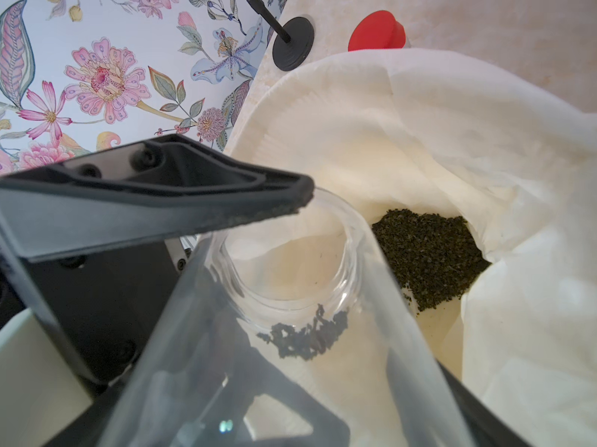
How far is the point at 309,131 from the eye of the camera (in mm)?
223

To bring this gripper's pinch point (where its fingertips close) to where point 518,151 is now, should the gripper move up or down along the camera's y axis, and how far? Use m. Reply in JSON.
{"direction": "up", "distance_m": 0.080}

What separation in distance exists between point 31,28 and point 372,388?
2.231ft

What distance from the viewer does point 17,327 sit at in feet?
0.241

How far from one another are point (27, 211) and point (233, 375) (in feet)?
0.237

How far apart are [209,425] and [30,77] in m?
0.660

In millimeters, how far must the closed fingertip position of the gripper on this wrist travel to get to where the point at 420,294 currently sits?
342

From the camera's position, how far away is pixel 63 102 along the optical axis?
0.469 m

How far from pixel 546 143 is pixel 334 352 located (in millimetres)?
122

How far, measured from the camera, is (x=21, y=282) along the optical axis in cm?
6.9

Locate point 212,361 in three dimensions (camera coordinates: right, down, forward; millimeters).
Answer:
(-26, 38, 74)

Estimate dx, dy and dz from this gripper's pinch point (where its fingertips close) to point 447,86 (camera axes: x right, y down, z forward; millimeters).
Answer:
(80, -112, 32)

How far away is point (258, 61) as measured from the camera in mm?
709

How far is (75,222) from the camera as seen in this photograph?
0.058 m

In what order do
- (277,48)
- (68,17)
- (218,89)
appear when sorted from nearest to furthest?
(68,17), (277,48), (218,89)

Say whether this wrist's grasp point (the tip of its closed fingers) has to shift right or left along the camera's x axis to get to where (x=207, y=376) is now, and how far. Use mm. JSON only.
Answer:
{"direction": "left", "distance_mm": 21}

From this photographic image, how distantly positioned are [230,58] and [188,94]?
147mm

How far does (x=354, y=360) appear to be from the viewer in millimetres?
103

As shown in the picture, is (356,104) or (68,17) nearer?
(356,104)

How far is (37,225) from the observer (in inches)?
2.36

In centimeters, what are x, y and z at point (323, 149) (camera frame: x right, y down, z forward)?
(2.3, -6.8, 24.3)

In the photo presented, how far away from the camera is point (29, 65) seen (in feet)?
1.353

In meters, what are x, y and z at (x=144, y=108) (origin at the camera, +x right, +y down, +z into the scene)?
(-0.374, -0.260, 0.574)

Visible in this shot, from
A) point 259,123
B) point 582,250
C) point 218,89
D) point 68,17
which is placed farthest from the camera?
point 218,89

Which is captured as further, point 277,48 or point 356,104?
point 277,48

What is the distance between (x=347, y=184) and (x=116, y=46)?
0.556 metres

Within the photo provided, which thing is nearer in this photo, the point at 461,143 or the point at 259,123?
the point at 461,143
